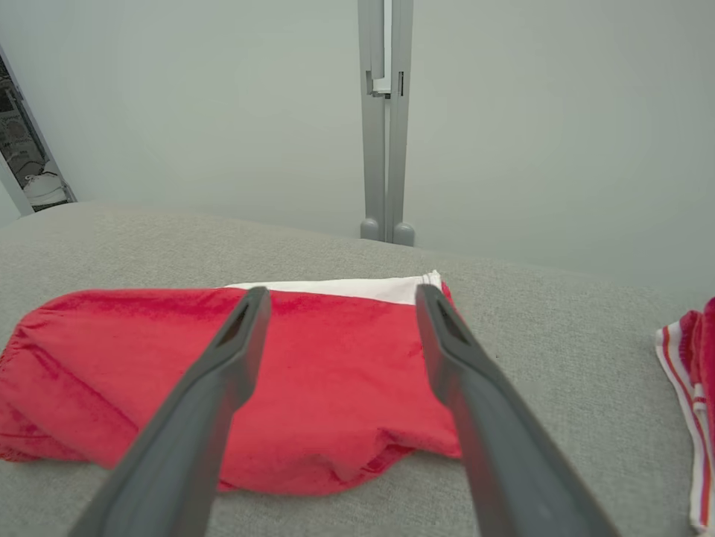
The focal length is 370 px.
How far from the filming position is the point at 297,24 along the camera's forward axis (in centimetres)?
58.5

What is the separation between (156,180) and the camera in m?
0.912

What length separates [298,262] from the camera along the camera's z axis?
0.387 m

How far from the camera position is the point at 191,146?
0.810 metres

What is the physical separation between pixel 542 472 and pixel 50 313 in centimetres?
30.2

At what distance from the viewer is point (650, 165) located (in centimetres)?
53.1

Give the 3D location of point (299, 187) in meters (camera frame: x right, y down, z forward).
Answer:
(-0.123, -0.169, 0.767)

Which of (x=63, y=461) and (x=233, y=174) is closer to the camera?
(x=63, y=461)

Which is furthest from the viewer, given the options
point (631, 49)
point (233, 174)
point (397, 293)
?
point (233, 174)

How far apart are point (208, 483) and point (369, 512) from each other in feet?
0.526

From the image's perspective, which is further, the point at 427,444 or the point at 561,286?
the point at 561,286

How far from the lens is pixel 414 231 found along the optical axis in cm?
72.8

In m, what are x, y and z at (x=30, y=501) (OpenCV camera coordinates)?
(-0.194, 0.140, 0.197)

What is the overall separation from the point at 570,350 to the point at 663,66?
0.421m

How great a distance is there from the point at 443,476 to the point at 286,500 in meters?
0.088

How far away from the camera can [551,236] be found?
0.638 m

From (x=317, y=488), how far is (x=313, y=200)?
0.638 meters

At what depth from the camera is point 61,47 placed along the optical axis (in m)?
0.776

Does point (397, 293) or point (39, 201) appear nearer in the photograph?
point (397, 293)

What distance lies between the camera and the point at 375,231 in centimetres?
75.6

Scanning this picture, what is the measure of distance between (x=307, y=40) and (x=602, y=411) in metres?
0.629

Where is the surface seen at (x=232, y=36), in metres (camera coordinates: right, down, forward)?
(-0.223, -0.414, 0.632)

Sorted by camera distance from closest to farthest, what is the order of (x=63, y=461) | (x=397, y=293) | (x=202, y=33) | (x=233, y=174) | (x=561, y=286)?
(x=63, y=461), (x=397, y=293), (x=561, y=286), (x=202, y=33), (x=233, y=174)
